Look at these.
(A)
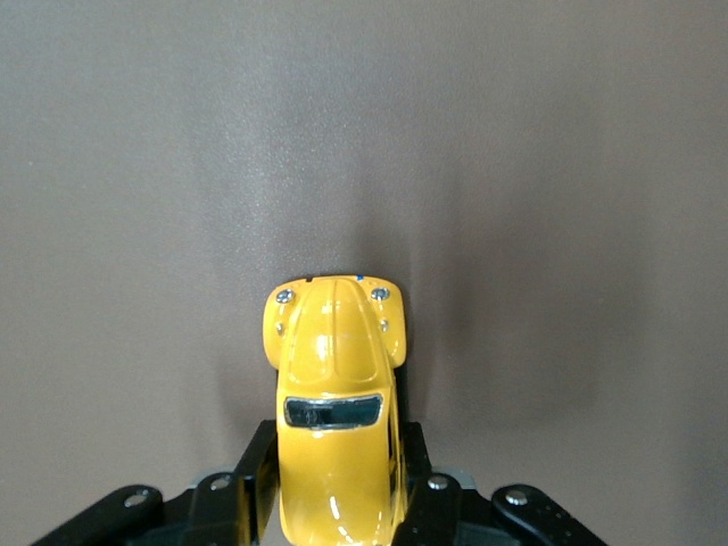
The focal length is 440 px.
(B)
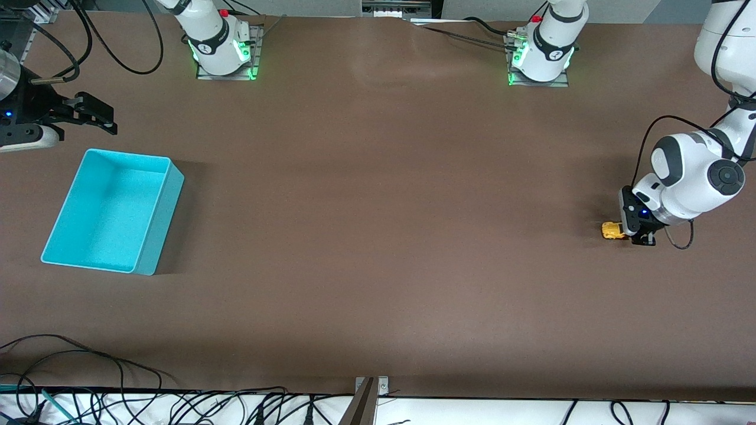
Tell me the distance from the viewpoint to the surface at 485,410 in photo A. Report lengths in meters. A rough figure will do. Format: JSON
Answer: {"value_m": 0.16}
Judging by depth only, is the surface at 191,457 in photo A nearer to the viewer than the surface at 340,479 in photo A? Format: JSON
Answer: {"value": false}
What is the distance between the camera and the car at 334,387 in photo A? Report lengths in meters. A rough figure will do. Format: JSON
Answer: {"value_m": 0.13}
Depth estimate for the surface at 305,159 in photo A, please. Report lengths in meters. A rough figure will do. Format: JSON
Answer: {"value_m": 0.15}
